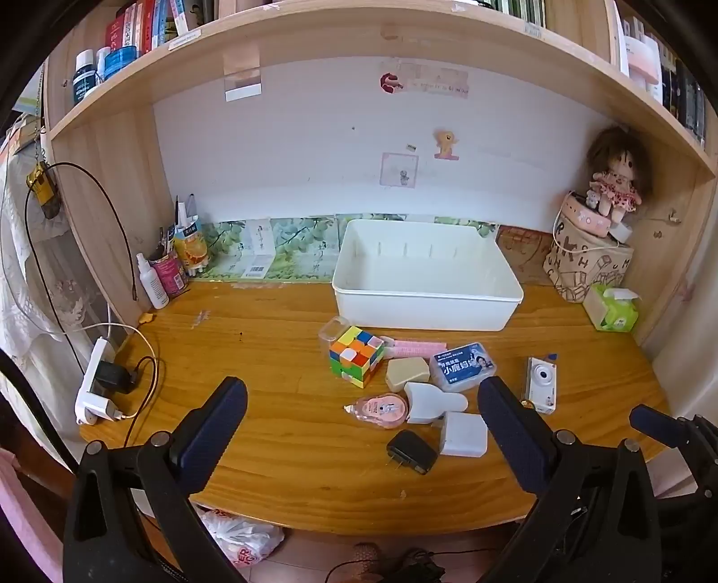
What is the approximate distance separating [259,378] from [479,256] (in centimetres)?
52.3

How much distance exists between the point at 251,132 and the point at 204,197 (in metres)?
0.201

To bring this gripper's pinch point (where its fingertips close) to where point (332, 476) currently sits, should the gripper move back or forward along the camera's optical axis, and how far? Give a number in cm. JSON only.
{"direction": "forward", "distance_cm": 15.1}

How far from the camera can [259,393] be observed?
0.367 m

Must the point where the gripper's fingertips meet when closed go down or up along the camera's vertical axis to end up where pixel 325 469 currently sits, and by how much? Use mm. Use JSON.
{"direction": "down", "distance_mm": 170}

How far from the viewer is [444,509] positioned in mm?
241

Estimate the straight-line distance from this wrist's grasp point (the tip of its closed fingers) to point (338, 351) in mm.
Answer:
234

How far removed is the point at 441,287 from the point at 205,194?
0.575 meters

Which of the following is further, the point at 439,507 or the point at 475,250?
the point at 475,250

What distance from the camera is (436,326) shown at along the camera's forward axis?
0.446 metres

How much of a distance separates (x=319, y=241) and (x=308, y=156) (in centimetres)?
19.8

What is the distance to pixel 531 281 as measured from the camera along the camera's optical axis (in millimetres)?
559

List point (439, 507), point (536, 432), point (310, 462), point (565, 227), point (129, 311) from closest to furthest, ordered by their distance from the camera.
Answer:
point (536, 432)
point (439, 507)
point (310, 462)
point (129, 311)
point (565, 227)

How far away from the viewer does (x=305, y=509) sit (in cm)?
24.6

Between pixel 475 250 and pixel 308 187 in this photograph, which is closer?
pixel 308 187

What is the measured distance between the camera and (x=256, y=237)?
618mm

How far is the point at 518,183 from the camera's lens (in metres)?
0.489

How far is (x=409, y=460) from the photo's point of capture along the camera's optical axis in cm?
27.5

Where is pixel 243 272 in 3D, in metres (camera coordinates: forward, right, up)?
(0.597, -0.267, 0.064)

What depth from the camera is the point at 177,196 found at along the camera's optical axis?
540mm

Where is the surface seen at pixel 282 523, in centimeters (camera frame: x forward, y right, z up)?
(23.0, -8.8, -25.5)

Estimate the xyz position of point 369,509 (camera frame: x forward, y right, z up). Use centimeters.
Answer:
(24.8, 1.2, -23.8)

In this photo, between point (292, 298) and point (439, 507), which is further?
point (292, 298)

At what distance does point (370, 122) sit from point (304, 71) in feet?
0.552

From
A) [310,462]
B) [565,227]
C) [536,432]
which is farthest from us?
[565,227]

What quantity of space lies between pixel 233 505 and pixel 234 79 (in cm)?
70.5

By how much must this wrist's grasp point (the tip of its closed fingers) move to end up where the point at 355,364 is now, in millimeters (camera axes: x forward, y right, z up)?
(215, -5, -48)
